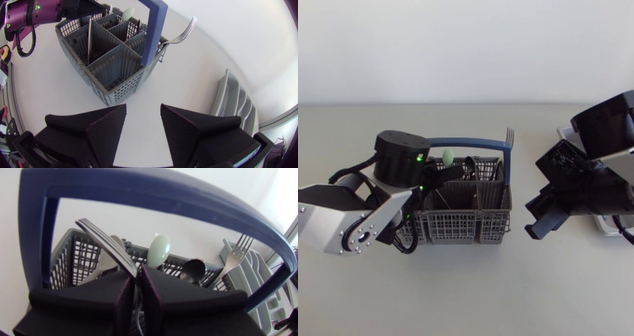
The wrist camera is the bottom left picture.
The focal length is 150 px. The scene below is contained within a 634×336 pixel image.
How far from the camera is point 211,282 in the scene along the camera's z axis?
209mm

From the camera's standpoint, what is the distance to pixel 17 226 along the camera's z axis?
0.217m

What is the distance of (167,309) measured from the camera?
0.041 m

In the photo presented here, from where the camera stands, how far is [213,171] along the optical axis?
0.548 m

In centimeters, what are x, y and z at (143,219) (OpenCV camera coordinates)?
(-1.6, -9.8, 44.3)

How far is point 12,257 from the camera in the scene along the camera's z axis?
0.178 meters

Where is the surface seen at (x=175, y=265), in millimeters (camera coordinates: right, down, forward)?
(32, 17, 178)

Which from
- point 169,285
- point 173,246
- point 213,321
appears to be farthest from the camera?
point 173,246

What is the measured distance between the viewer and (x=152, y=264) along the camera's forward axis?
0.161m

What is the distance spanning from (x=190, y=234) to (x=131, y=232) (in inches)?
8.90

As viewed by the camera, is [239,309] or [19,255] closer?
[239,309]

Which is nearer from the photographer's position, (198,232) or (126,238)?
(126,238)

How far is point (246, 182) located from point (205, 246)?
46.0 centimetres

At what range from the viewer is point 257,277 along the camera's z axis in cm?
48.0

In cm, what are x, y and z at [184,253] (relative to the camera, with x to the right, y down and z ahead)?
(10.0, 0.6, 40.6)

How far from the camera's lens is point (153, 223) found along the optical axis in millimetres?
447

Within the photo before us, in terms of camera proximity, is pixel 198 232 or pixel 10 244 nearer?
pixel 10 244

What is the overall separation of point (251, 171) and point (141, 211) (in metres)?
0.618

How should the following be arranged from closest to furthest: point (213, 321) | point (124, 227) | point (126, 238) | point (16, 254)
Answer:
point (213, 321)
point (16, 254)
point (126, 238)
point (124, 227)

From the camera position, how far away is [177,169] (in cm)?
53.8

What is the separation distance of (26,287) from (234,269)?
50.3 centimetres

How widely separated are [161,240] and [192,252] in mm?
296

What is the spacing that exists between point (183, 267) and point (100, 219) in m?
0.262
